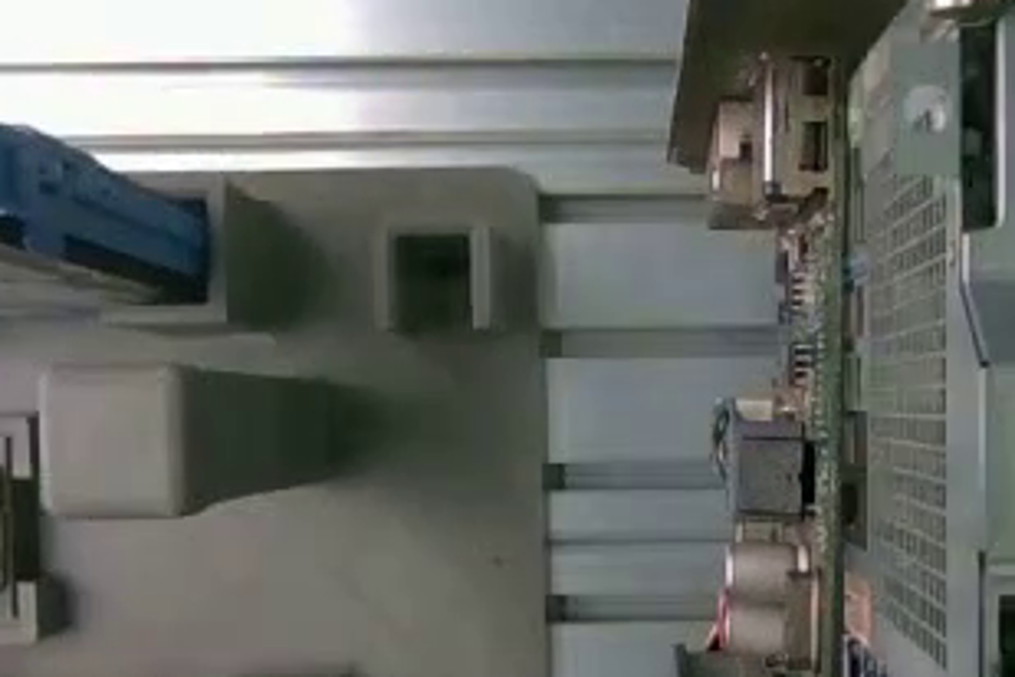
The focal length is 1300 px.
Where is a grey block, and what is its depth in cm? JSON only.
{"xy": [139, 438], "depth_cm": 23.9}
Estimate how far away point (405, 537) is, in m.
0.38
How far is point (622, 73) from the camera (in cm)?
38.2
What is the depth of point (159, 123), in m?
0.38
